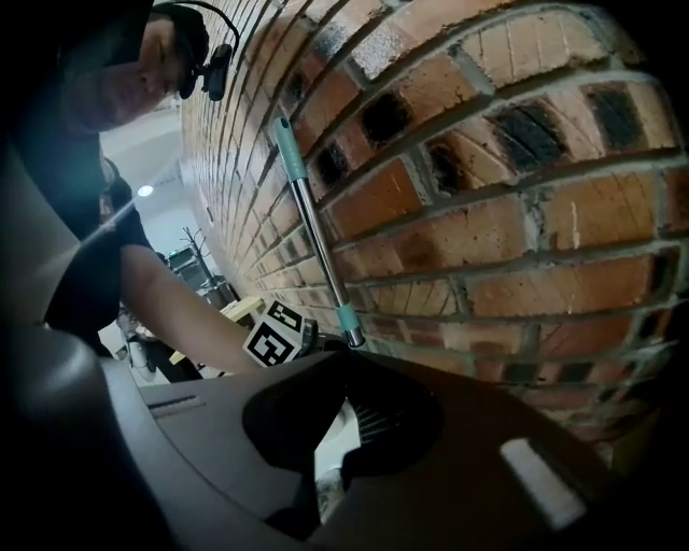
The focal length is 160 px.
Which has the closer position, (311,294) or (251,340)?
(251,340)

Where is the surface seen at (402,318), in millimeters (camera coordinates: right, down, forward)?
(73, 60, 202)

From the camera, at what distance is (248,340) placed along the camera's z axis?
182mm

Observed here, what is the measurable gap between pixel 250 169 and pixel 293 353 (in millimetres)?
352

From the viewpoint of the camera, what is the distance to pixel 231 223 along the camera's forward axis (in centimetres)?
55.8

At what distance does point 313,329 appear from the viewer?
9.67 inches

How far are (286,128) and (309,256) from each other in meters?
0.195

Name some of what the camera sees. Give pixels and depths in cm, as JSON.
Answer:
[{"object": "handle", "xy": [317, 248], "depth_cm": 18.7}]

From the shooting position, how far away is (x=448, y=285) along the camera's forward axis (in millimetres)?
140

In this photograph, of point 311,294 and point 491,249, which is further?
point 311,294

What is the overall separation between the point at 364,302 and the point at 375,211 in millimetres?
137

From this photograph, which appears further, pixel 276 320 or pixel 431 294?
pixel 276 320

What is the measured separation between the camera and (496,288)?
0.109 meters

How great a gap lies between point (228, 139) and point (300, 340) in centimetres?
48.2

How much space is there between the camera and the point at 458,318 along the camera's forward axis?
14.7 cm

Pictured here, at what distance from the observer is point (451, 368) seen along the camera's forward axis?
7.17 inches

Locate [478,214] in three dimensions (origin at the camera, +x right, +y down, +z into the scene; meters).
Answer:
(0.097, -0.042, 0.097)

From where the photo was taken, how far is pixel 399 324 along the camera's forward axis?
21.0 centimetres
